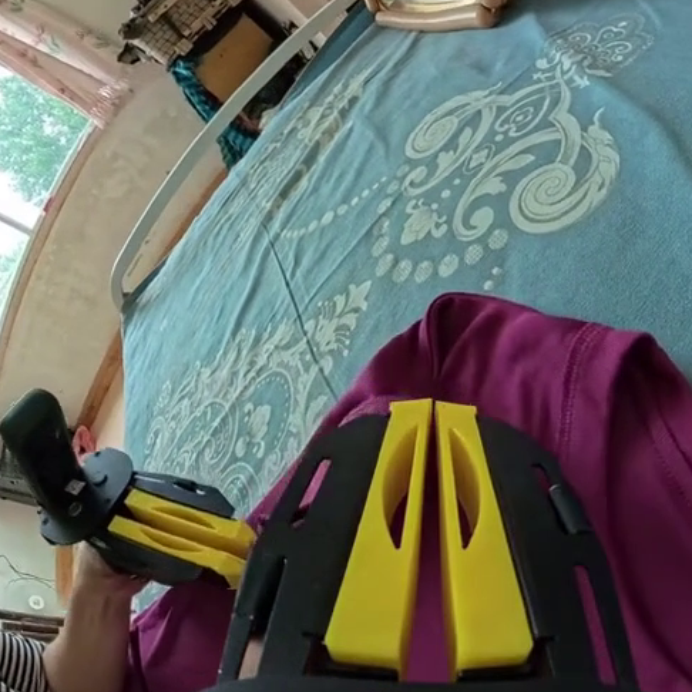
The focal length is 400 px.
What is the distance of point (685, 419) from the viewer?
15.9cm

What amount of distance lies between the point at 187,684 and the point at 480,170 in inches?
26.48

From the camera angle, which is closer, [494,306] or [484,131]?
[494,306]

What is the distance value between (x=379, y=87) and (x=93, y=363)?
14.615ft

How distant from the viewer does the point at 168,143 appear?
319.0 centimetres

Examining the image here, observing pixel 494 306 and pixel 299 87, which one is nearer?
pixel 494 306

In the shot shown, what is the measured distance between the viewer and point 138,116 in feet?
9.67

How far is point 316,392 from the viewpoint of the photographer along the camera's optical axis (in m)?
0.40

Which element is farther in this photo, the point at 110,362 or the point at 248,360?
the point at 110,362

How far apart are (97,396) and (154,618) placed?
452.9 centimetres

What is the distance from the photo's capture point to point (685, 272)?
19.6 cm

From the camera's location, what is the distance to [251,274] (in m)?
0.62

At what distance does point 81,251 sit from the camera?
11.126 feet

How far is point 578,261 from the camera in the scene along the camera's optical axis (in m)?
0.26

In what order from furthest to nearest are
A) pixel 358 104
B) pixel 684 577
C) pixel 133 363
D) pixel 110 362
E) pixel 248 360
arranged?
pixel 110 362
pixel 133 363
pixel 358 104
pixel 248 360
pixel 684 577

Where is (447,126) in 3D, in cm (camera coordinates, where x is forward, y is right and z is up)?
(44.0, 11.0, 26.8)

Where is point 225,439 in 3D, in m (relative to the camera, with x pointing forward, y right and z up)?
(0.491, -0.154, -0.112)

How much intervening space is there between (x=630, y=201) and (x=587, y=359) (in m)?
0.15

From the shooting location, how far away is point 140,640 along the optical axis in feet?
1.50

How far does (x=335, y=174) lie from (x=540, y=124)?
31.1cm

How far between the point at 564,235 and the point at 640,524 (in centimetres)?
21.5

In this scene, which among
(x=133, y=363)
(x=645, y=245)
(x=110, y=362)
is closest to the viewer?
(x=645, y=245)

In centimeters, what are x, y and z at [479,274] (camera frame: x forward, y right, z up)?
(31.9, 10.8, 6.2)
